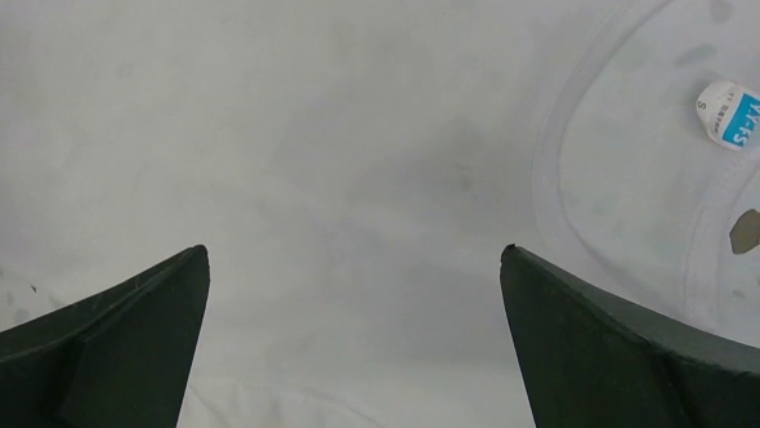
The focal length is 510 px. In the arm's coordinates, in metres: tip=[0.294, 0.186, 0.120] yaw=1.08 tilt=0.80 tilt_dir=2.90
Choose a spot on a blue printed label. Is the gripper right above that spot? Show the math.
Blue printed label: at (741, 126)
Spot straight below the gripper: (408, 211)
Error right in the picture: about 0.145 m
Error up in the picture: about 0.041 m
Picture right, in the arm's axes = (cos(yaw), sin(yaw)) = (cos(1.08), sin(1.08)) = (0.471, 0.882)
Picture up, in the arm's axes = (-sin(yaw), cos(yaw)) = (-0.882, 0.471)
Move = error right * picture right + error up * picture up = 0.145 * (0.471, 0.882) + 0.041 * (-0.882, 0.471) = (0.032, 0.147) m
Goal = tip + move = (0.294, 0.186) + (0.032, 0.147) = (0.326, 0.333) m
Length of the move = sqrt(0.032^2 + 0.147^2) = 0.150 m
Lined up (within 0.02 m)? 0.150 >= 0.02, so no
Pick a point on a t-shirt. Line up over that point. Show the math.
T-shirt: at (361, 87)
Spot straight below the gripper: (408, 211)
Error right in the picture: about -0.023 m
Error up in the picture: about 0.062 m
Picture right, in the arm's axes = (cos(yaw), sin(yaw)) = (cos(1.08), sin(1.08)) = (0.471, 0.882)
Picture up, in the arm's axes = (-sin(yaw), cos(yaw)) = (-0.882, 0.471)
Move = error right * picture right + error up * picture up = -0.023 * (0.471, 0.882) + 0.062 * (-0.882, 0.471) = (-0.066, 0.009) m
Goal = tip + move = (0.294, 0.186) + (-0.066, 0.009) = (0.228, 0.195) m
Length of the move = sqrt((-0.066)^2 + 0.009^2) = 0.067 m
Lined up already (within 0.02 m)? 0.067 >= 0.02, so no
